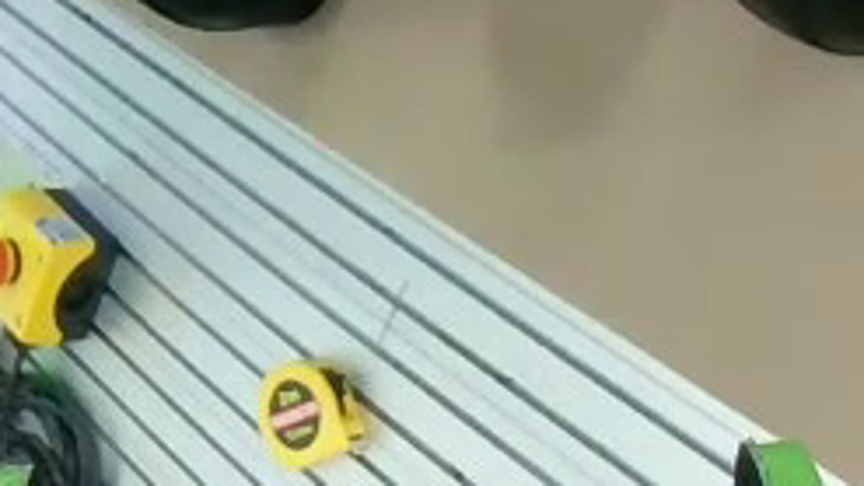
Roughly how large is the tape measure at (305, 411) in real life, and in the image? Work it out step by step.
Physical size ≈ 5.8 cm
Opposite edges: (283, 366), (330, 459)
Apparent size = √((330 - 283)² + (459 - 366)²) = 104 px
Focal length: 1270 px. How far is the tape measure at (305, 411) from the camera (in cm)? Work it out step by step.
Distance from the camera = focal length × physical size / apparent size = 1270 × 5.8 / 104 = 70.8 cm
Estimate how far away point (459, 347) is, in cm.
64.7
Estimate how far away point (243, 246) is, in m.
0.748
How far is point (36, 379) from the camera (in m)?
0.855
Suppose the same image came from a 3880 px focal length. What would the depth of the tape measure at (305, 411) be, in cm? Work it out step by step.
Distance from the camera = focal length × physical size / apparent size = 3880 × 5.8 / 104 = 216.4 cm
